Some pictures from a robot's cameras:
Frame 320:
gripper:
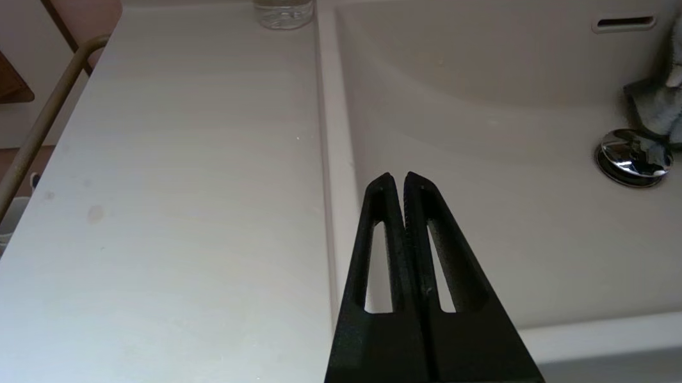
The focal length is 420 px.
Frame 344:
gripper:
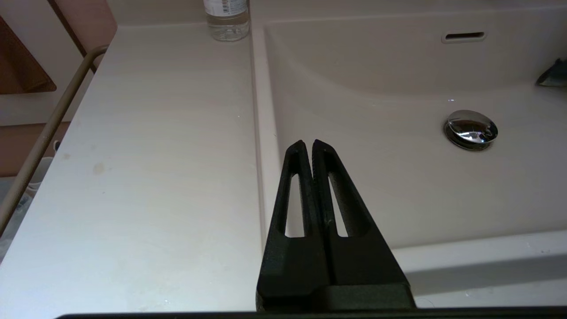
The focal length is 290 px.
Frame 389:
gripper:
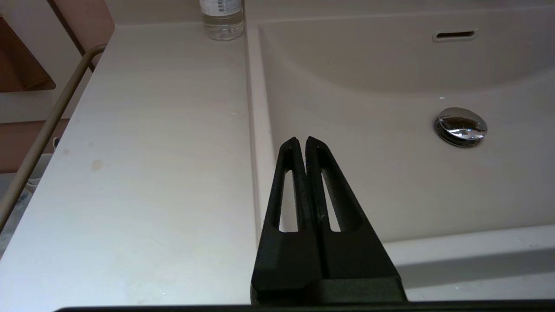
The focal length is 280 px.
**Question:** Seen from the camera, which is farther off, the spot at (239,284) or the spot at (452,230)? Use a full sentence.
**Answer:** In terms of distance to the camera, between the spot at (239,284) and the spot at (452,230) the larger belongs to the spot at (452,230).

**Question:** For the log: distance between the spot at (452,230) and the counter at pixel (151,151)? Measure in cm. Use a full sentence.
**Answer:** Taking depth into account, the spot at (452,230) and the counter at pixel (151,151) are 35.4 cm apart.

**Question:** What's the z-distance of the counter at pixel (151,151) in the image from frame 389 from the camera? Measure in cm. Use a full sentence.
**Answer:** The estimated depth of the counter at pixel (151,151) in the image from frame 389 from the camera is 34.2 cm.

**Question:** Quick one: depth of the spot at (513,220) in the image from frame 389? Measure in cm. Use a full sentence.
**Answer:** Measured from the camera, the spot at (513,220) in the image from frame 389 is 30.3 cm away.

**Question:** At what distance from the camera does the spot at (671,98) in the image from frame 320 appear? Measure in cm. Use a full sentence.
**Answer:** The distance from the camera to the spot at (671,98) in the image from frame 320 is 38.4 cm.

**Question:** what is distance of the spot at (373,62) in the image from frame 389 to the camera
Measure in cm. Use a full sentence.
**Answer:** Along the camera's viewing axis, the spot at (373,62) in the image from frame 389 is 42.3 cm out.

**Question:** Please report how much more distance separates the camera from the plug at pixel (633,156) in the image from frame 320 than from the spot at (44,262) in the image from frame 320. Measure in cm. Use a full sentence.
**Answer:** Measured from the camera, the plug at pixel (633,156) in the image from frame 320 sits behind the spot at (44,262) in the image from frame 320 by 6.1 cm.

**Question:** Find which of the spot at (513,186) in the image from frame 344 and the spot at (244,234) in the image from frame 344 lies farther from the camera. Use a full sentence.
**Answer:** Between the spot at (513,186) in the image from frame 344 and the spot at (244,234) in the image from frame 344, the greater distance from the camera belongs to the spot at (513,186) in the image from frame 344.

